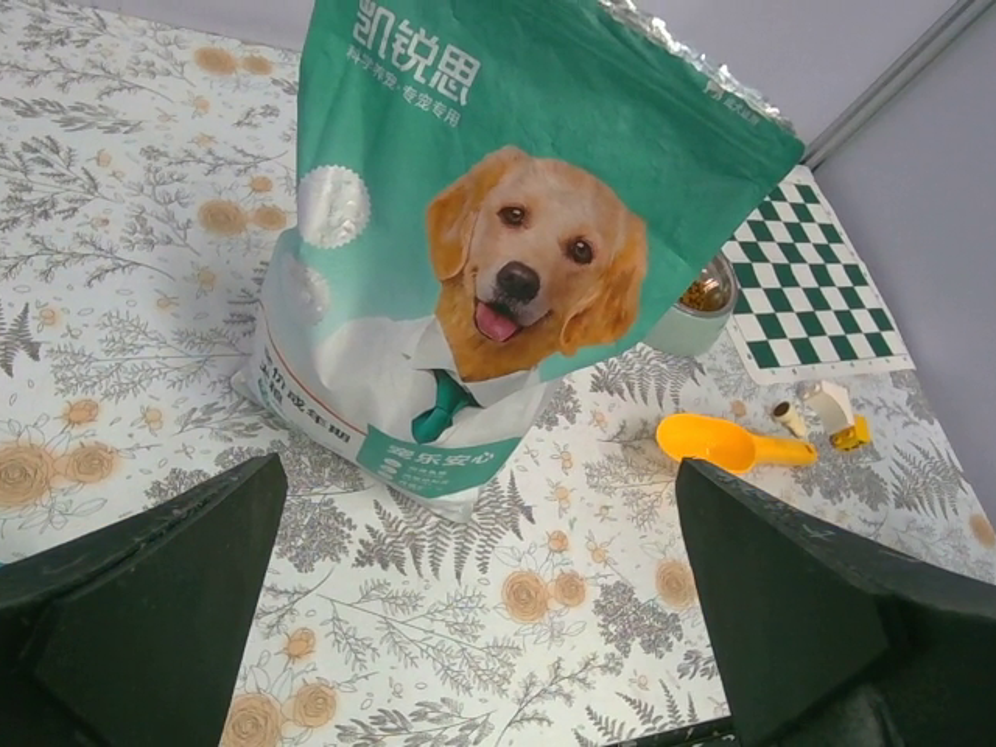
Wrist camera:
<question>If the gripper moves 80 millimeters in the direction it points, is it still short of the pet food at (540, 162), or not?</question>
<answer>Yes</answer>
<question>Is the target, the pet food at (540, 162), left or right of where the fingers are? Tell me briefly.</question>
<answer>Aligning the TCP with the pet food at (540, 162) requires a shift to the right.</answer>
